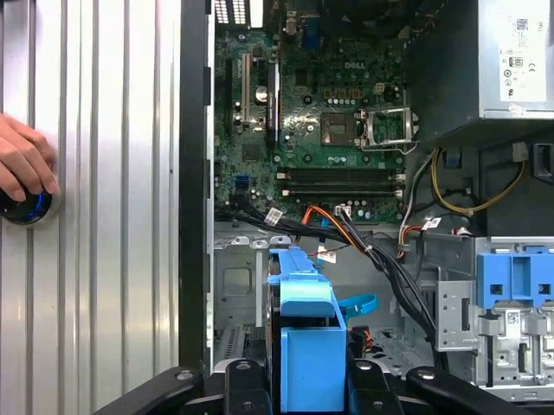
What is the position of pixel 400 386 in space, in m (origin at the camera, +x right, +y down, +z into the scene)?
(0.041, 0.057, 0.111)

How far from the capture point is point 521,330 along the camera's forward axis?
0.964ft

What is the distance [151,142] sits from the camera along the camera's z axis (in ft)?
1.461

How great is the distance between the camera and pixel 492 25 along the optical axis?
0.992 ft

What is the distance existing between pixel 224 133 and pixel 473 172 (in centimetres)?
33.3

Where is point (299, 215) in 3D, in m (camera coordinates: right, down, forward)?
(0.030, 0.005, 0.426)

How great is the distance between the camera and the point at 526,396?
0.292m

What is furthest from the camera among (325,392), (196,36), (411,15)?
(411,15)

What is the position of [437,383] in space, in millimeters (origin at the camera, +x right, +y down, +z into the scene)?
(50, 53, 104)

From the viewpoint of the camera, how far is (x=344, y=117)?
0.436 metres

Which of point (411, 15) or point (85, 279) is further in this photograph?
point (85, 279)

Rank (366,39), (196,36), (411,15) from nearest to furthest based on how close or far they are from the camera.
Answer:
(196,36) < (411,15) < (366,39)

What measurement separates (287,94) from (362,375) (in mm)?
385

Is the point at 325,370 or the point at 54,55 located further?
the point at 54,55

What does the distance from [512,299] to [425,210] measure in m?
0.180

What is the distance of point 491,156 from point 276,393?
0.443m

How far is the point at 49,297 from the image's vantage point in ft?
1.424

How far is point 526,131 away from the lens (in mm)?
340

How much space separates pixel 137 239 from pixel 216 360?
19.7 centimetres

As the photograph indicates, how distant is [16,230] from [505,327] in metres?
0.553

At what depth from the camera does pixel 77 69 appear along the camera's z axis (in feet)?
1.450

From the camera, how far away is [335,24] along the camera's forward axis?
1.203ft
